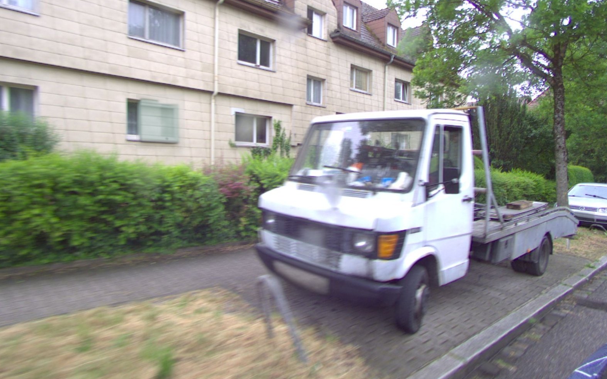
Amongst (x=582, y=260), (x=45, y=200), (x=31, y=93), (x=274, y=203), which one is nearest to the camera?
(x=274, y=203)

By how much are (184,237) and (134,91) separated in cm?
594

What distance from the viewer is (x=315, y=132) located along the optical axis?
4.78m

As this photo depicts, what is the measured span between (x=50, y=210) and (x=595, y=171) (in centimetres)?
3520

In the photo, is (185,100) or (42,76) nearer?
(42,76)

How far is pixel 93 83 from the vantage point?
9471mm

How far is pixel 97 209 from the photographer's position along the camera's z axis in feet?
16.1

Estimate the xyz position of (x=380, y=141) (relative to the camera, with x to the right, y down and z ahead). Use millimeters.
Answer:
(1020, -621, 5164)

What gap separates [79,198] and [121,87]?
6.28 metres

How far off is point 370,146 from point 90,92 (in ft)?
25.6

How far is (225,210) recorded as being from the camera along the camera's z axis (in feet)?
21.9

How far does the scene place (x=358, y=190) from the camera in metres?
3.80

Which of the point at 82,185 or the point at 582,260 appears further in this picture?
the point at 582,260

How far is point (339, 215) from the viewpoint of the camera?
11.6ft

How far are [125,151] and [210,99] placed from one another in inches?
123

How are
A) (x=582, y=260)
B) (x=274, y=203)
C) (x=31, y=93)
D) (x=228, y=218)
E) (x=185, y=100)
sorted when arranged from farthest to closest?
(x=185, y=100), (x=31, y=93), (x=582, y=260), (x=228, y=218), (x=274, y=203)

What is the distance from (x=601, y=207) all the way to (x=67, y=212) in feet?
46.5

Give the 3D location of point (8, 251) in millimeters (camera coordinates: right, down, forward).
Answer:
(-3471, 708, 4323)

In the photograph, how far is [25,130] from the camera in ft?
23.4

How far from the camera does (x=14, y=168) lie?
4.40 metres

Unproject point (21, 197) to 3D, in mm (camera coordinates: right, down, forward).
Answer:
(-3306, 93, 4295)

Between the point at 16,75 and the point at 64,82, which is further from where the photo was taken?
the point at 64,82

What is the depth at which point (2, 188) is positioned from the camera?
4.22 meters
